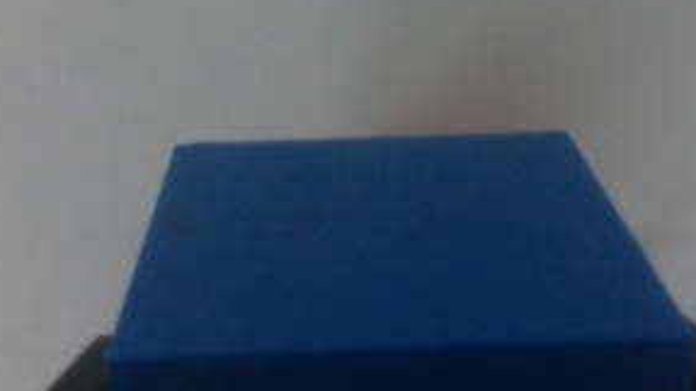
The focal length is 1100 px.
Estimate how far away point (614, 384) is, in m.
0.106
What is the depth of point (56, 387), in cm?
10.3
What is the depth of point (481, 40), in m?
0.287
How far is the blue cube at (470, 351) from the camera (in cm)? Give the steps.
True size ~ 5.6 cm
Opposite edges: (110, 355), (689, 349)
Size in the image = sqrt((689 - 110)**2 + (355 - 349)**2) = 579 px
Distance = focal length * true size / size in the image = 1100 * 5.6 / 579 = 10.6 cm
